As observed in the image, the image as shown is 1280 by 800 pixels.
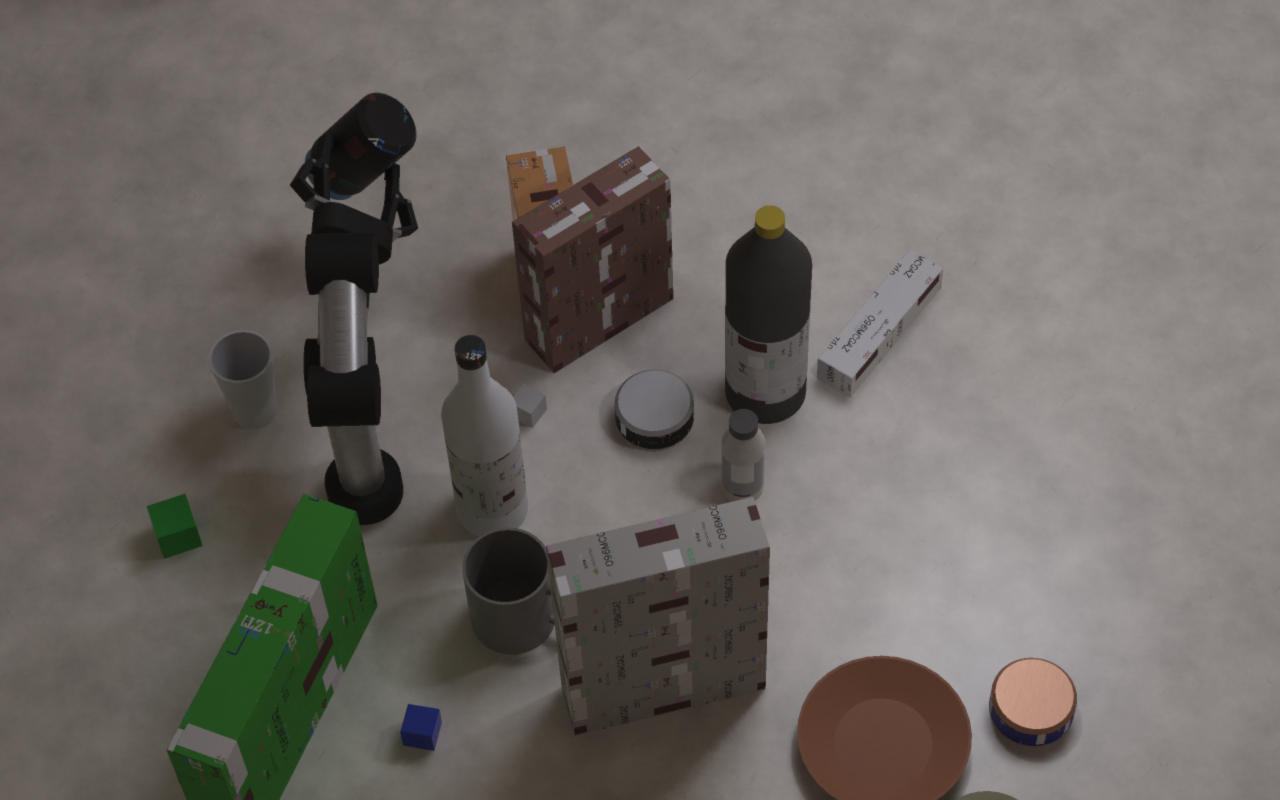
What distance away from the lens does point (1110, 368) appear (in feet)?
9.47

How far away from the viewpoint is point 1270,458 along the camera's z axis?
2820 mm

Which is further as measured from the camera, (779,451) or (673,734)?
(779,451)

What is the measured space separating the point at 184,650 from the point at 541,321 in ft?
1.67

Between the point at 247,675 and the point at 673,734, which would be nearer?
the point at 247,675

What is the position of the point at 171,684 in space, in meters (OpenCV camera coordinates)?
(-0.477, 0.290, 2.707)

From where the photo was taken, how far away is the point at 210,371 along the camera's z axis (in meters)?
2.92

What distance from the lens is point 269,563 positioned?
100.74 inches

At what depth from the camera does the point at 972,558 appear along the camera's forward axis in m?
2.76

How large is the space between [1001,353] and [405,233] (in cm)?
66.0

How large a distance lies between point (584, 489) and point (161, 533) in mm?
444

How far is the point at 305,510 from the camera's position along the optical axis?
2.59 m

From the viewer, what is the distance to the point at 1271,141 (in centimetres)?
305.1

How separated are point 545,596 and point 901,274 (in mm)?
568

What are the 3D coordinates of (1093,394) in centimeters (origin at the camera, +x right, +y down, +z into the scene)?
(49.0, -0.6, 286.9)

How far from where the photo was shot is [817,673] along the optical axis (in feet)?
8.84
